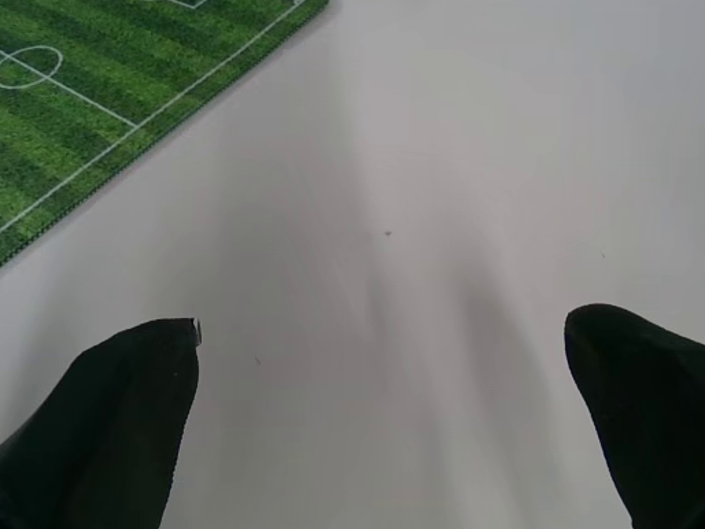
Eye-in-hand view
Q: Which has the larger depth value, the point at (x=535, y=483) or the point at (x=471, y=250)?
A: point at (x=471, y=250)
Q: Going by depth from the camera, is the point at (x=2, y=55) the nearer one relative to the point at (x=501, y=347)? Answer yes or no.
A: No
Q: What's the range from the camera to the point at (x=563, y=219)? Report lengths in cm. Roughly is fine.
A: 17
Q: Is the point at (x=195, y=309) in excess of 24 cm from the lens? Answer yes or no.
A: No
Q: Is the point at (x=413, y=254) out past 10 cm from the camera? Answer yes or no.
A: Yes
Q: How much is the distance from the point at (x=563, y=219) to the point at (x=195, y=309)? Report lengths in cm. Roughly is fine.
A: 12
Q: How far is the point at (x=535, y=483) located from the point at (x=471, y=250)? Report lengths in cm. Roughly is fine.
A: 7
